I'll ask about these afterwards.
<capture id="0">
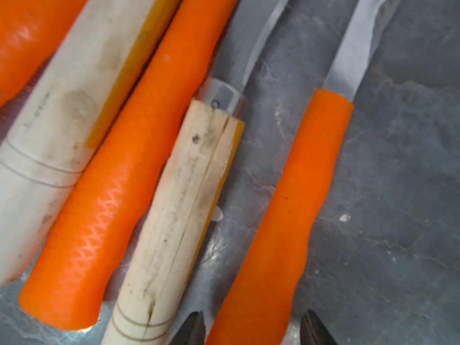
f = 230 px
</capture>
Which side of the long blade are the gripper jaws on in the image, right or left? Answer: left
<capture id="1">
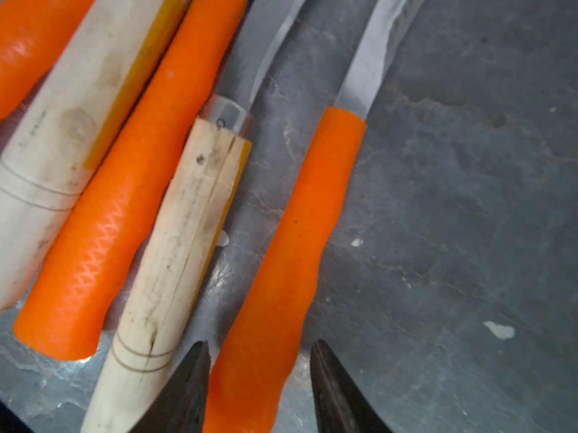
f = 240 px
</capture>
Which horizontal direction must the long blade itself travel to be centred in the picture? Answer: left
